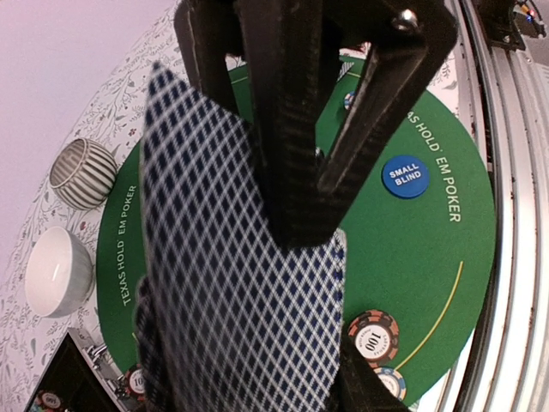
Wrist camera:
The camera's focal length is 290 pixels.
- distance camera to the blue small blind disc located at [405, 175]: 26.6 centimetres
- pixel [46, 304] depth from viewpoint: 28.4 centimetres
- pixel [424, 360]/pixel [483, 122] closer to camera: pixel [424, 360]
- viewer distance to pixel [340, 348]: 7.3 centimetres
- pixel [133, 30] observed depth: 60.9 centimetres
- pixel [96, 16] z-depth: 50.1 centimetres
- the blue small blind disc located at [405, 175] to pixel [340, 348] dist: 23.3 centimetres
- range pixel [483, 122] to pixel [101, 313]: 51.4 centimetres
